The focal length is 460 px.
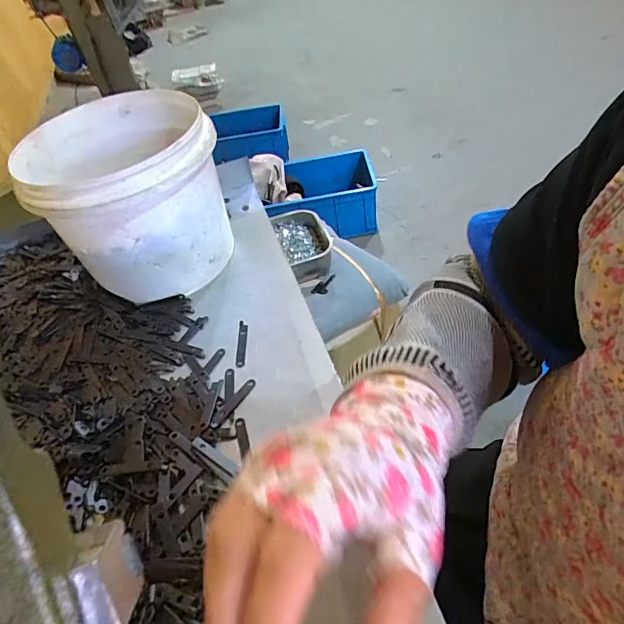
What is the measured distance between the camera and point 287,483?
0.18 m

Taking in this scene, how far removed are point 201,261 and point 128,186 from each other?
119mm

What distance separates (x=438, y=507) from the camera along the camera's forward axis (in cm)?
20.0

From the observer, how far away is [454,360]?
0.951 ft

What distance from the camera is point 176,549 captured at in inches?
12.04

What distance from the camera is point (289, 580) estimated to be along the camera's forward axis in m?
0.15

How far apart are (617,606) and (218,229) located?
0.43 metres

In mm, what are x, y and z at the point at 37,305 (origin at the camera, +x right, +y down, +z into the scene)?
(-292, -7, 487)

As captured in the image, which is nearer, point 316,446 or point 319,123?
point 316,446

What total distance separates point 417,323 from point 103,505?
0.868 ft

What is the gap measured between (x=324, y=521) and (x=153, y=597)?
18.8cm

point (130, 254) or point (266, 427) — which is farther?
point (130, 254)

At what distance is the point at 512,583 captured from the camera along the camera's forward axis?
356 mm

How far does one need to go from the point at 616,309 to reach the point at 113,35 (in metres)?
2.73

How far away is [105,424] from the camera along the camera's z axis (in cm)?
38.1

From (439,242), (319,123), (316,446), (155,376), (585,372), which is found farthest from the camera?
(319,123)

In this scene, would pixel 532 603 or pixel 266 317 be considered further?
pixel 266 317

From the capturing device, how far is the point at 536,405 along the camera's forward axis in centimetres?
31.3

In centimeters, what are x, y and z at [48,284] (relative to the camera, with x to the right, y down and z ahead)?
(-29.2, -3.0, 50.6)

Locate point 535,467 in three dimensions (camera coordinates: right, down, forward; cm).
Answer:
(14.1, 9.8, 28.9)

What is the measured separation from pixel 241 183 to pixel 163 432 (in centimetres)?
37.1

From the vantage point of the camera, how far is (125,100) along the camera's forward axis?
0.51 meters

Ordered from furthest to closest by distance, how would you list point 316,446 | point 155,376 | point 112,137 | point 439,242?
point 439,242
point 112,137
point 155,376
point 316,446
